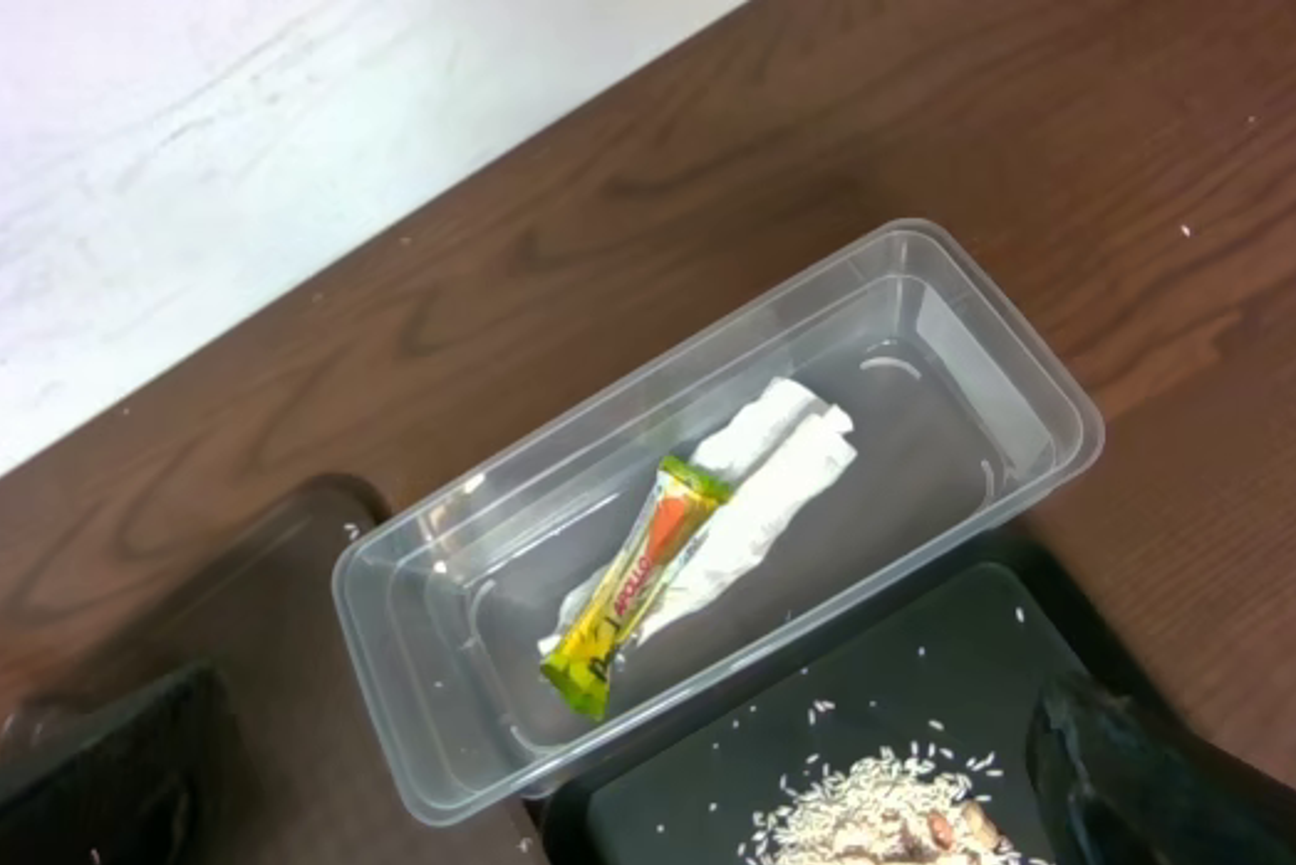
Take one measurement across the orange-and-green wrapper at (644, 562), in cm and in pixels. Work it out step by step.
Physical span ≈ 13.5 cm
Endpoints: (566, 699), (698, 469)
Span in pixels = √((698 - 566)² + (699 - 469)²) = 265 px
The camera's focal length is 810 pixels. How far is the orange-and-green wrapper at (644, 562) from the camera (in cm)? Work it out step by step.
Depth = focal length · physical span / span in pixels = 810 · 13.5 / 265 = 41.3 cm
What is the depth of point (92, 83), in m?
0.392
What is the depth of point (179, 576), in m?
0.521
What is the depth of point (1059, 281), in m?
0.429
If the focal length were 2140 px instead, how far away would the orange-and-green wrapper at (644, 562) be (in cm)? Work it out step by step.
Depth = focal length · physical span / span in pixels = 2140 · 13.5 / 265 = 109.0 cm
